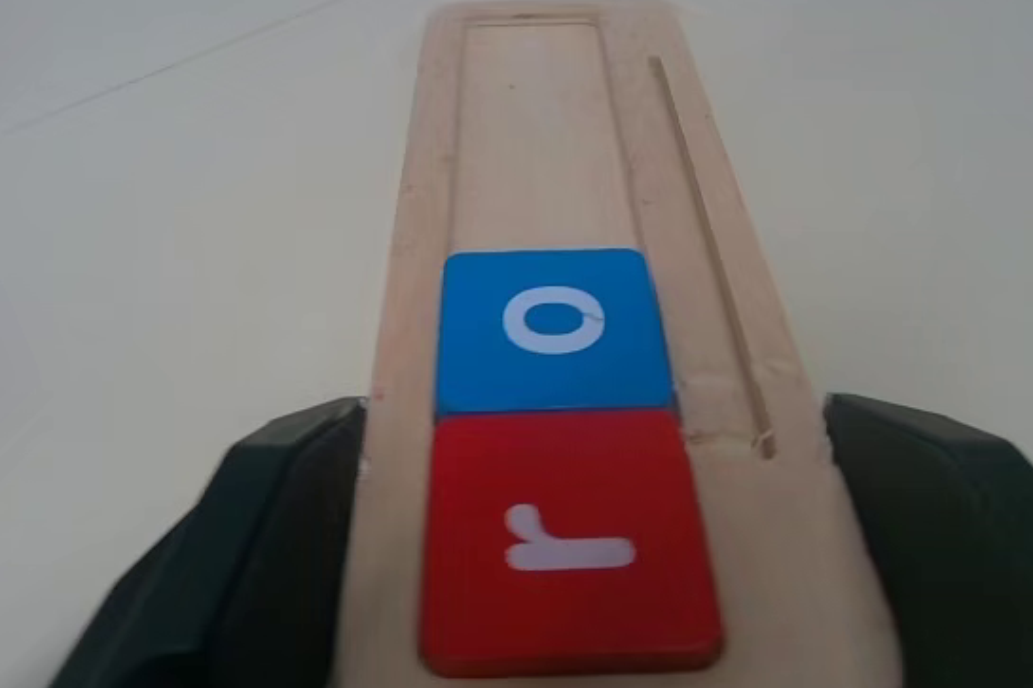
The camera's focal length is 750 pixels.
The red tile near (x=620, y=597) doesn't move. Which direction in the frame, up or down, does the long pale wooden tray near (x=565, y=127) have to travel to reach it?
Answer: down
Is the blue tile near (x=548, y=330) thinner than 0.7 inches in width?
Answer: no
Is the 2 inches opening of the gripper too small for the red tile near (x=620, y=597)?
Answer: no
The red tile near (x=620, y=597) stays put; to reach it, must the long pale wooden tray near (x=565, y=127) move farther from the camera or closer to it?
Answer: closer
